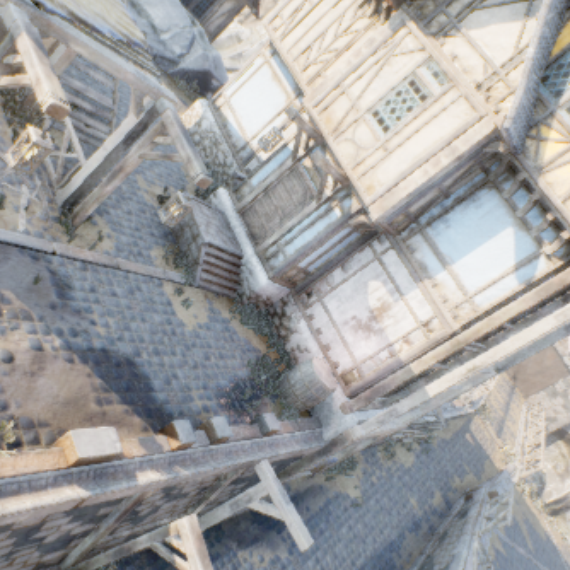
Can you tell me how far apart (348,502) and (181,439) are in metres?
10.1

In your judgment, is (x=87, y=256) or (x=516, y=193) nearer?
(x=87, y=256)

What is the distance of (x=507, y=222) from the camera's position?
12014 mm

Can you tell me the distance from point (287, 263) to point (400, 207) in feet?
9.86

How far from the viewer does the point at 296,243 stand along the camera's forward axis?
13583mm

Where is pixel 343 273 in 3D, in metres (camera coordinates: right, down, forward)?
(1.44, -0.23, 13.77)

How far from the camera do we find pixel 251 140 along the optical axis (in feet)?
56.7

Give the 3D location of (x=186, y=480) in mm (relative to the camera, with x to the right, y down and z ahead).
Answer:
(-1675, 3332, 8970)

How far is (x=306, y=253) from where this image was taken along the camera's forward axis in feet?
44.0

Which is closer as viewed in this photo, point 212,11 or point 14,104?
point 14,104

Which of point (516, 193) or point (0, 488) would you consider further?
point (516, 193)

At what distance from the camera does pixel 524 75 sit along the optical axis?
10635 millimetres

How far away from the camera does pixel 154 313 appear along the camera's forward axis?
10.7m

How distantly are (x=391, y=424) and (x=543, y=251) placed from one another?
5735 millimetres

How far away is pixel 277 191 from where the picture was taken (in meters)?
14.2

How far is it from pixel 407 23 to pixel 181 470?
10856 millimetres

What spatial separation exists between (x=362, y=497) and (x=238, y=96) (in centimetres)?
1361

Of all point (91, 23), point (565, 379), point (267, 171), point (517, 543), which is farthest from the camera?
point (565, 379)

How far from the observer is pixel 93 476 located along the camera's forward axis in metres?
7.19

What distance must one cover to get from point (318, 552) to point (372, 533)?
276 centimetres

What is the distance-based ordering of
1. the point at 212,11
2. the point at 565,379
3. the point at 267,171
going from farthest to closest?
the point at 565,379 → the point at 212,11 → the point at 267,171

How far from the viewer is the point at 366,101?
1316cm

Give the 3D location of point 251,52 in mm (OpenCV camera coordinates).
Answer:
(-3236, -21487, 52621)
